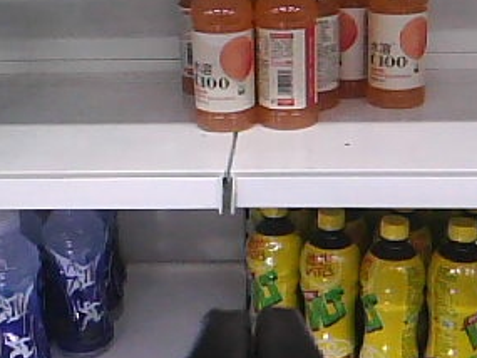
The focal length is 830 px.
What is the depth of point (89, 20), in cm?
106.0
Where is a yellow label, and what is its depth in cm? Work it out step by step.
Location: (271, 255)
Edges: (248, 272), (298, 272)
Apparent span = 298 - 248 = 50 px
Real span ~ 5.7 cm
Depth = focal length * real span / apparent span = 830 * 5.7 / 50 = 94.6 cm
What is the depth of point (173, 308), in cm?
108.9
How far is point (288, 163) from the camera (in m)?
0.771
